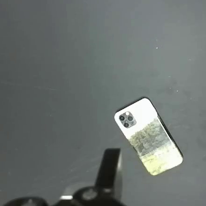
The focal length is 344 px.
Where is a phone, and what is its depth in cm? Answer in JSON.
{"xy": [149, 136], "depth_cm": 65.7}
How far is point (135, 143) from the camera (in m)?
0.664
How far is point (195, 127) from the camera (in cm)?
64.9
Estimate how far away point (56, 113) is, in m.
0.659
